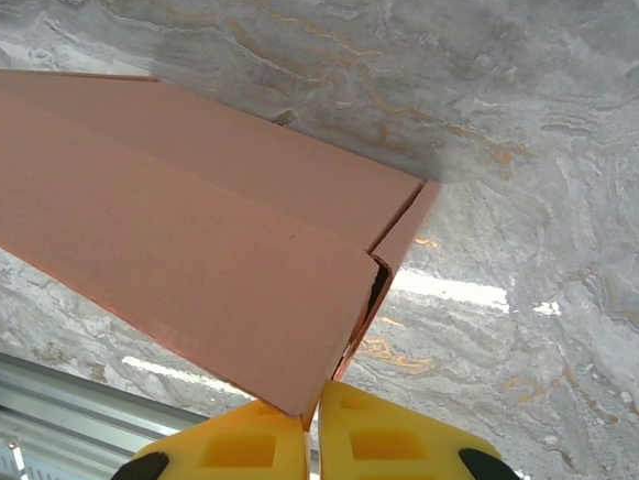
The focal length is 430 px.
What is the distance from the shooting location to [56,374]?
0.33 metres

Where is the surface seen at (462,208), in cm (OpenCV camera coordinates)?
(6.3, -1.4, 19.1)

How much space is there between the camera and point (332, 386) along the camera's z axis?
0.288 ft

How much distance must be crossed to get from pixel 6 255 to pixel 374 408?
321mm

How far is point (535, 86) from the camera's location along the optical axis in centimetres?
16.7

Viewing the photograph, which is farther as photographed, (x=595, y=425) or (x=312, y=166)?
(x=595, y=425)

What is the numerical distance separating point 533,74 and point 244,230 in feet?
0.43

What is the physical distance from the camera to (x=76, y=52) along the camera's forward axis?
0.23 metres

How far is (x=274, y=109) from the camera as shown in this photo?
20.2 cm

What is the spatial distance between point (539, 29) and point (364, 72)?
0.07 m

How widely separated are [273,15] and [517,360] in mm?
195

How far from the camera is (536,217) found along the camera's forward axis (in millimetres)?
183

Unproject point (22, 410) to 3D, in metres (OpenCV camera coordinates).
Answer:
(-0.256, 0.147, 0.359)

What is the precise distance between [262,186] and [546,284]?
0.448 ft

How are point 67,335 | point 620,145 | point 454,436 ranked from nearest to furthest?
point 454,436 → point 620,145 → point 67,335

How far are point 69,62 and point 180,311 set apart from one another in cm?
21.0

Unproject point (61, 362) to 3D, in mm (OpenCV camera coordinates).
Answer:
(-197, 94, 319)

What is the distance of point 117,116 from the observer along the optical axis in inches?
5.82

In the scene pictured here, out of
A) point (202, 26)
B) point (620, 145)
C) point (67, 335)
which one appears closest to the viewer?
point (620, 145)

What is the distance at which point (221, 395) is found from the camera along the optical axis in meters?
0.28

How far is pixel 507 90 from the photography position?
0.559 ft

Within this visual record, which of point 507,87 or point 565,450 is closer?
point 507,87

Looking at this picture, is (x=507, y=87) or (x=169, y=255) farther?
(x=507, y=87)
